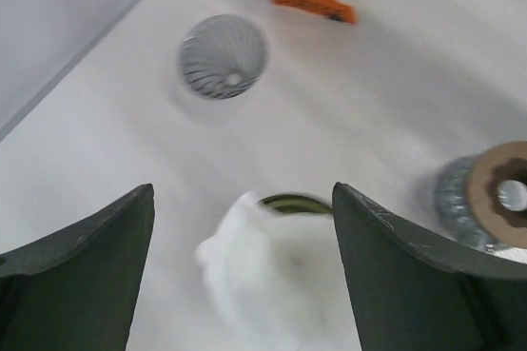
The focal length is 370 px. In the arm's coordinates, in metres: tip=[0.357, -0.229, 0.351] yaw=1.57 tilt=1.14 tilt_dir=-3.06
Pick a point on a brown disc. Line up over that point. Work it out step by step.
Brown disc: pixel (522, 162)
Where the gripper would land: (275, 212)
Gap right in the picture ~ 0.225 m
Gap up in the picture ~ 0.052 m
Picture right, in the arm's axes = (cos(yaw), sin(yaw)) = (cos(1.57), sin(1.57)) = (0.001, 1.000)
Picture up, in the arm's axes = (-sin(yaw), cos(yaw)) = (-1.000, 0.001)
Move = gap right * picture right + gap up * picture up = 0.225 * (0.001, 1.000) + 0.052 * (-1.000, 0.001) = (-0.052, 0.225) m
New position = tip + move = (0.357, -0.229) + (-0.052, 0.225) = (0.305, -0.004) m
Distance to move = sqrt((-0.052)**2 + 0.225**2) = 0.231 m
Lined up already (within 0.02 m)? 0.231 >= 0.02, so no
